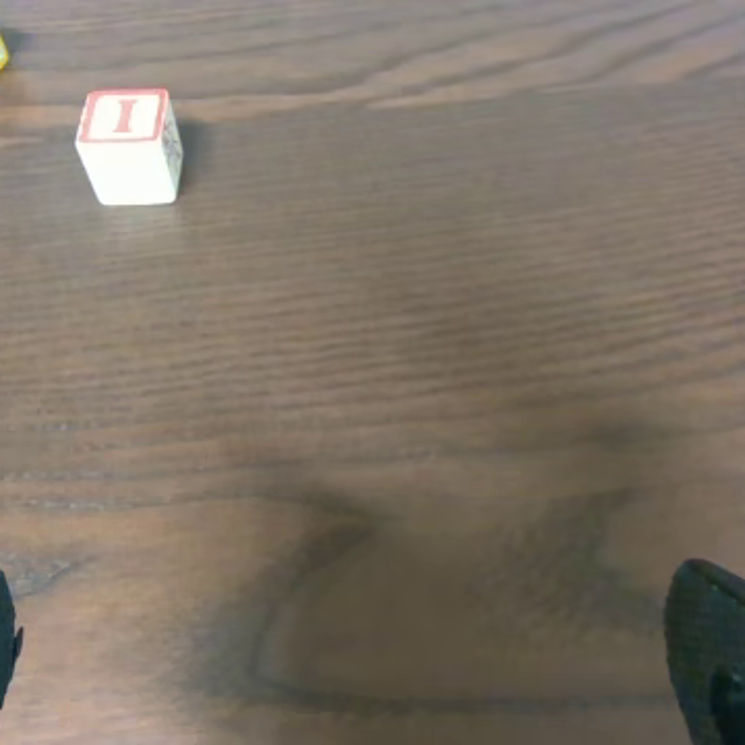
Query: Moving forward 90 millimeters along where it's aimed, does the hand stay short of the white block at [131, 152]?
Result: Yes
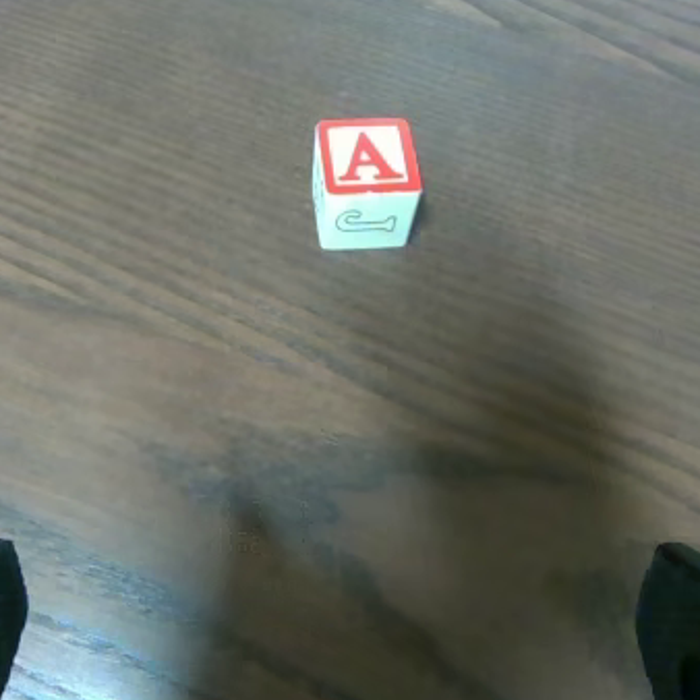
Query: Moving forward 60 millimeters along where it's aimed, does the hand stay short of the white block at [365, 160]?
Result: Yes
